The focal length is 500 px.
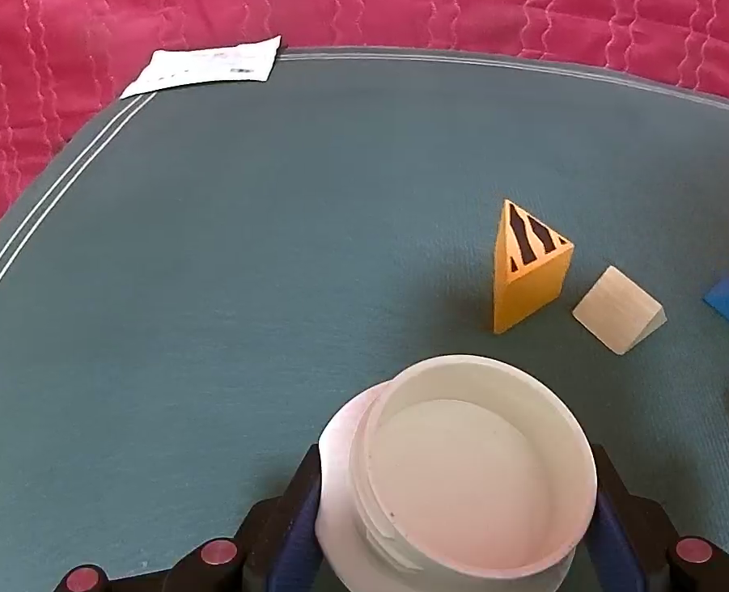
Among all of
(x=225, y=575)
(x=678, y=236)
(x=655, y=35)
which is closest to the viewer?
(x=225, y=575)

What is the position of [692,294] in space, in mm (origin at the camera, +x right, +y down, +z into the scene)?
(161, -2, 209)

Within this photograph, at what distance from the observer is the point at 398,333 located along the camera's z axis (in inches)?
7.67

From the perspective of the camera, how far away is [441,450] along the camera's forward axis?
0.093 m

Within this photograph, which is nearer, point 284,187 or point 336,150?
point 284,187

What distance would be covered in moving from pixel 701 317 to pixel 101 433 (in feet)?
0.865

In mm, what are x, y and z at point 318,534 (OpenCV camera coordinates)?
(-11, 49, 96)

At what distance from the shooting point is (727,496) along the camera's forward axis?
0.132 metres

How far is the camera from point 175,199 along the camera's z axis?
0.893 ft

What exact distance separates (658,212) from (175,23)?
0.515 m

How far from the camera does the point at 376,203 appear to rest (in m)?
0.261

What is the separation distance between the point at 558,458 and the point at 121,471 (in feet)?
0.468

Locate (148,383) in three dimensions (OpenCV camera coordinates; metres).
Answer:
(-0.085, 0.032, 0.180)

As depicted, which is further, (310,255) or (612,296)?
(310,255)

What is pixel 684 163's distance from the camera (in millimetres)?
312

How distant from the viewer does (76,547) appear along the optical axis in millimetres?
131

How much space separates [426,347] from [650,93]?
0.429 meters

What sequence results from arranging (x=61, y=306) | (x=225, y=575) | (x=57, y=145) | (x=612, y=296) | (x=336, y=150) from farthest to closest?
(x=57, y=145) → (x=336, y=150) → (x=61, y=306) → (x=612, y=296) → (x=225, y=575)

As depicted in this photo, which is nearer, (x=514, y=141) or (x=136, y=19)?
(x=514, y=141)

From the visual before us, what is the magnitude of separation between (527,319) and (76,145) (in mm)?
359

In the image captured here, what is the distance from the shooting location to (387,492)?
0.087 metres

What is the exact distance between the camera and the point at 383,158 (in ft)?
0.979

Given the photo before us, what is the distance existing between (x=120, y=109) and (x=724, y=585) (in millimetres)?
480
